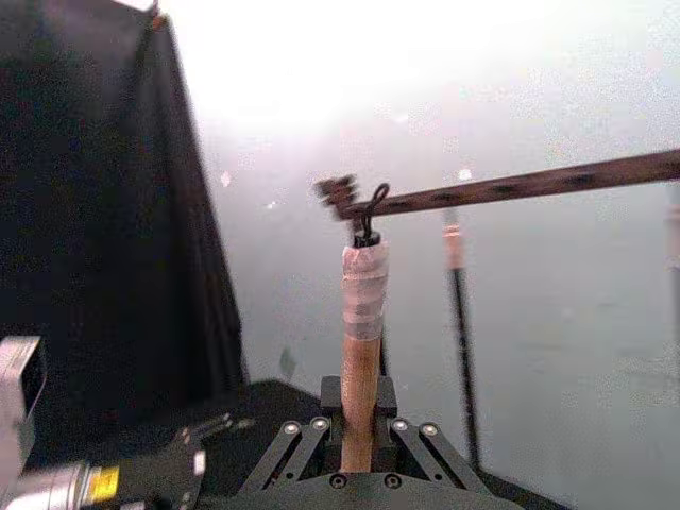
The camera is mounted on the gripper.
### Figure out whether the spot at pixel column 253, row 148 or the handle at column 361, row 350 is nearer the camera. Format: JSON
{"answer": "handle at column 361, row 350"}

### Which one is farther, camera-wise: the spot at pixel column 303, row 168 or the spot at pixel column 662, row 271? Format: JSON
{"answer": "spot at pixel column 303, row 168"}

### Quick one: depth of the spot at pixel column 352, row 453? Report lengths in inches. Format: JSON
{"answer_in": 5.7}

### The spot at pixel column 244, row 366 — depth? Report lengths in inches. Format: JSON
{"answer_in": 40.6}

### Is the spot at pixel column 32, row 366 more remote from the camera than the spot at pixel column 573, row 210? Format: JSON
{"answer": false}

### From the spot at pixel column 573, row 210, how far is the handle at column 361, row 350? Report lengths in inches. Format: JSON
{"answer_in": 13.1}

